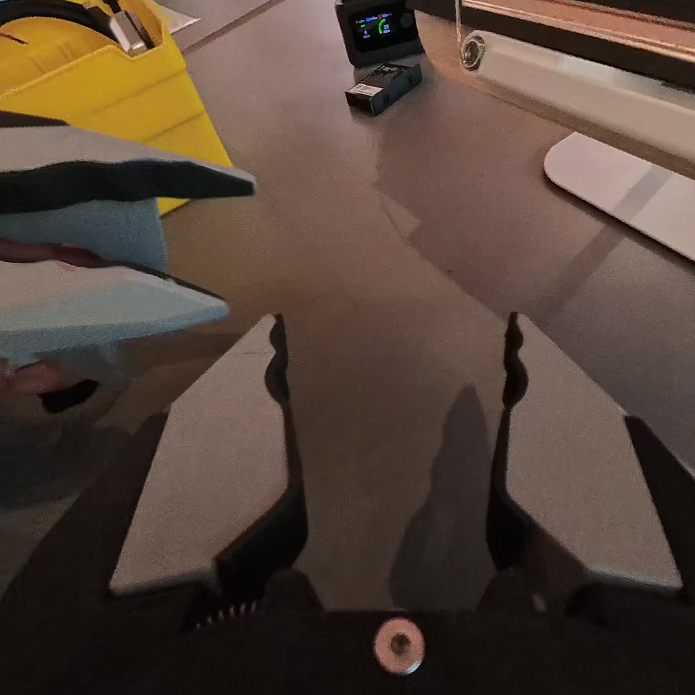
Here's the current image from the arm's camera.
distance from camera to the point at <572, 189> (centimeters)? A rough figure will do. 23 cm
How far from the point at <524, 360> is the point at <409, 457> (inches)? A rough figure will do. 3 in
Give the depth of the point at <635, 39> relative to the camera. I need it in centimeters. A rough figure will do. 13 cm
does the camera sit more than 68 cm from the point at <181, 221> no
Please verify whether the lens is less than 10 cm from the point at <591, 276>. no
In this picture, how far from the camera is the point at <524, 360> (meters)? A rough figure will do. 0.10 m
